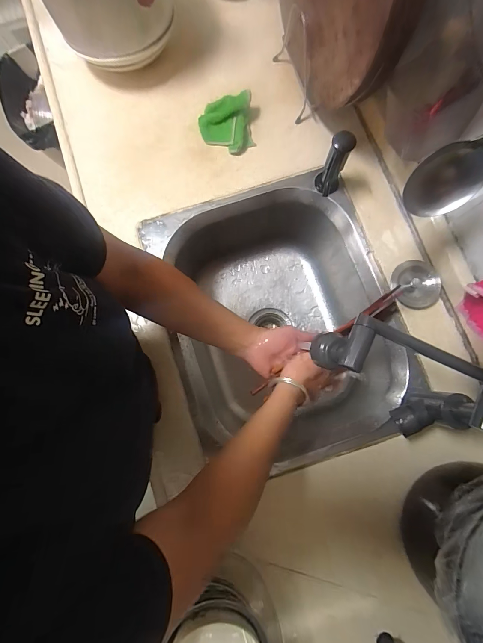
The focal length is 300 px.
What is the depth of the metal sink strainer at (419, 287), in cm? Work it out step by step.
Edge pixels: (390, 284), (441, 284)
Physical size ≈ 9.1 cm
Apparent size = 441 − 390 = 51 px
Distance = focal length × physical size ÷ apparent size = 300 × 9.1 ÷ 51 = 53.5 cm
